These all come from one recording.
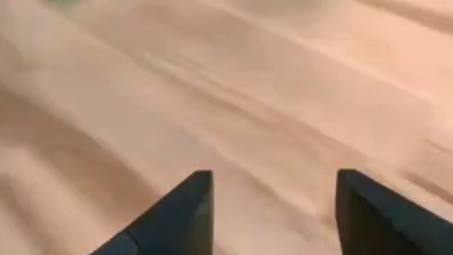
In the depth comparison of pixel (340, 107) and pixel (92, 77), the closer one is pixel (340, 107).
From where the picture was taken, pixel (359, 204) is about 3.5 inches away.
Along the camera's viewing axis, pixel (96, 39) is 16.3 inches out.
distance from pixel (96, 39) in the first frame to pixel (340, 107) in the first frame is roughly 9.2 inches
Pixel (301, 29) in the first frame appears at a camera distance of 12.8 inches.
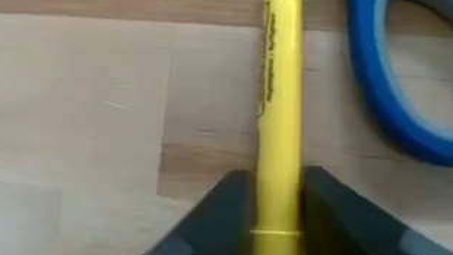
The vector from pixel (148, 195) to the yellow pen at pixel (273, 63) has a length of 1.6 inches.
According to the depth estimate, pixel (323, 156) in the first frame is 11.0 inches from the camera.
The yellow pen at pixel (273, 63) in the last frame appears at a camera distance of 4.3 inches.
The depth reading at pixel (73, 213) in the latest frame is 4.3 inches.
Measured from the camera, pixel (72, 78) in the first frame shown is 16.0 inches away.
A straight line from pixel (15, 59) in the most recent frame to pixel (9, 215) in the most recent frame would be 1.5 inches long.
